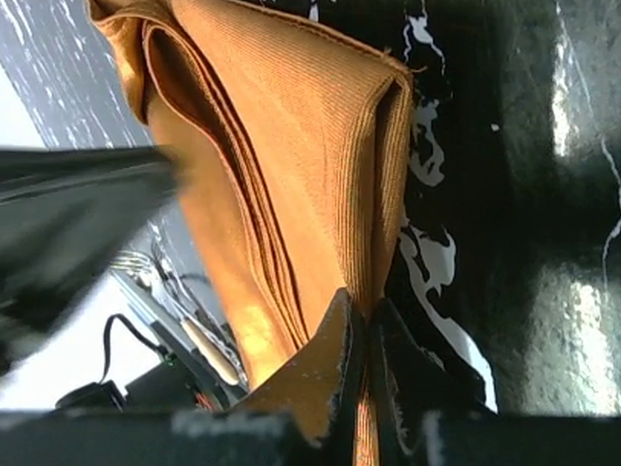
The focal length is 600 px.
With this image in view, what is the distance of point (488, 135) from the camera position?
0.11 m

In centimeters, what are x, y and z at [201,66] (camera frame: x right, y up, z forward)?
(-3.3, 5.1, 18.8)

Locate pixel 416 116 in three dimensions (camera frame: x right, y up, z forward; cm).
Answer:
(2.3, 2.5, 12.9)

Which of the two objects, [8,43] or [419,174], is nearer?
[419,174]

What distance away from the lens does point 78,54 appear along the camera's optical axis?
368 millimetres

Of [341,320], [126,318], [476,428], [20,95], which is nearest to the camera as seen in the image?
[476,428]

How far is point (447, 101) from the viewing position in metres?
0.12

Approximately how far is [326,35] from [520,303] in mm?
75

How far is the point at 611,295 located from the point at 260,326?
18.8cm

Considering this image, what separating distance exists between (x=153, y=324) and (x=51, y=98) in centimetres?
28.5

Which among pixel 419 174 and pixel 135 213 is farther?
pixel 135 213

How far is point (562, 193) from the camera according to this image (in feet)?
0.34

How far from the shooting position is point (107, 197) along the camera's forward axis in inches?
8.57

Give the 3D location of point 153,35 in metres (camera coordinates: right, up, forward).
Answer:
(-0.050, 0.063, 0.197)

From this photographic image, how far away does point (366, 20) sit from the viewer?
0.417 ft

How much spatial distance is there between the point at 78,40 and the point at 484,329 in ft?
0.98

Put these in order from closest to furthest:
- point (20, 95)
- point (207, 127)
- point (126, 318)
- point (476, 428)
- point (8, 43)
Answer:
point (476, 428), point (207, 127), point (8, 43), point (20, 95), point (126, 318)

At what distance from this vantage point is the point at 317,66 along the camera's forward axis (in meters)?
0.12

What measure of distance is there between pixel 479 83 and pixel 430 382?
2.20 inches

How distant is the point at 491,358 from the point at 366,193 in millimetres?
61

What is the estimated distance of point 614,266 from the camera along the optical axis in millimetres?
102

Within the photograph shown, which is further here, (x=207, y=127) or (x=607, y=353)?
(x=207, y=127)

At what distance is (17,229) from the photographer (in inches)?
8.34
